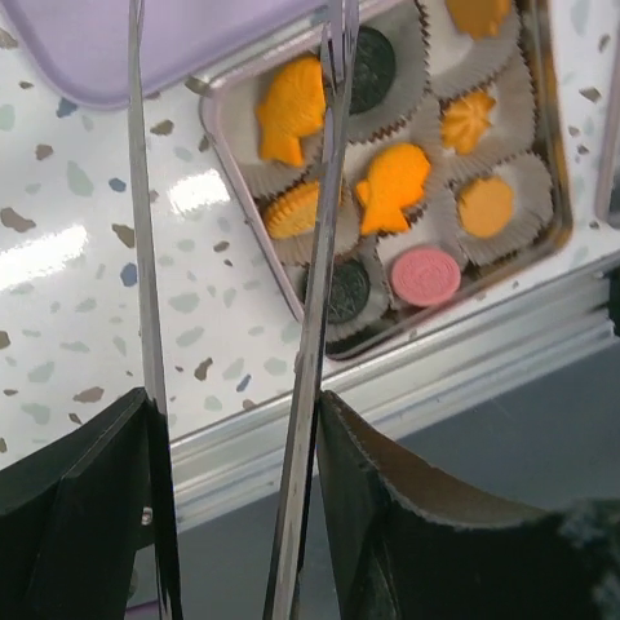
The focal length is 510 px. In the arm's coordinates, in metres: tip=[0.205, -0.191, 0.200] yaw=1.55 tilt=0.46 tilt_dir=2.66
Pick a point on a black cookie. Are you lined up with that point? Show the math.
Black cookie: at (375, 63)
Where the gripper would land: (178, 229)
Gap right in the image ≈ 0.112 m
Gap up in the image ≈ 0.095 m
Image right, in the arm's axes = (cos(yaw), sin(yaw)) = (cos(1.55), sin(1.55)) = (0.021, 1.000)
Image up, in the arm's axes = (-sin(yaw), cos(yaw)) = (-1.000, 0.021)
Move = gap right * image right + gap up * image up = 0.112 * (0.021, 1.000) + 0.095 * (-1.000, 0.021) = (-0.093, 0.114) m
New position = tip + move = (0.205, -0.191) + (-0.093, 0.114) = (0.112, -0.077) m
Length of the move = sqrt((-0.093)^2 + 0.114^2) = 0.147 m
Lined up (within 0.02 m)? 0.147 >= 0.02, so no
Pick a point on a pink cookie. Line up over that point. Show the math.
Pink cookie: at (426, 271)
Where the gripper would land: (178, 229)
Gap right in the image ≈ 0.162 m
Gap up in the image ≈ -0.030 m
Image right, in the arm's axes = (cos(yaw), sin(yaw)) = (cos(1.55), sin(1.55)) = (0.021, 1.000)
Image up, in the arm's axes = (-sin(yaw), cos(yaw)) = (-1.000, 0.021)
Move = gap right * image right + gap up * image up = 0.162 * (0.021, 1.000) + (-0.030) * (-1.000, 0.021) = (0.033, 0.161) m
New position = tip + move = (0.205, -0.191) + (0.033, 0.161) = (0.238, -0.030) m
Length of the move = sqrt(0.033^2 + 0.161^2) = 0.164 m
Lined up already (within 0.02 m)? 0.164 >= 0.02, so no
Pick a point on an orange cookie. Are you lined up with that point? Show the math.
Orange cookie: at (487, 200)
Where the gripper would land: (178, 229)
Gap right in the image ≈ 0.202 m
Gap up in the image ≈ 0.016 m
Image right, in the arm's axes = (cos(yaw), sin(yaw)) = (cos(1.55), sin(1.55)) = (0.021, 1.000)
Image up, in the arm's axes = (-sin(yaw), cos(yaw)) = (-1.000, 0.021)
Move = gap right * image right + gap up * image up = 0.202 * (0.021, 1.000) + 0.016 * (-1.000, 0.021) = (-0.012, 0.202) m
New position = tip + move = (0.205, -0.191) + (-0.012, 0.202) = (0.193, 0.011) m
Length of the move = sqrt((-0.012)^2 + 0.202^2) = 0.202 m
Lined up (within 0.02 m)? 0.202 >= 0.02, so no
